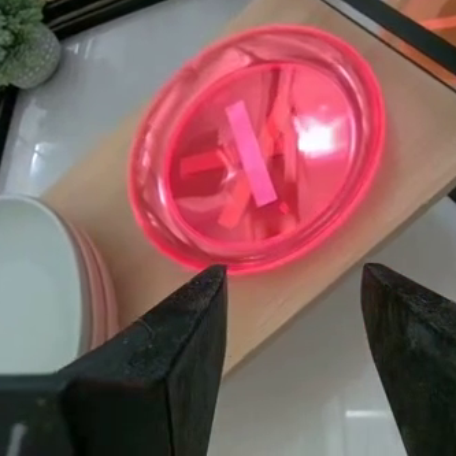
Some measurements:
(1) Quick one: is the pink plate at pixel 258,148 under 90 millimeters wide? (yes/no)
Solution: no
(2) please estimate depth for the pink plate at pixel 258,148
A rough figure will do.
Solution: 27 centimeters
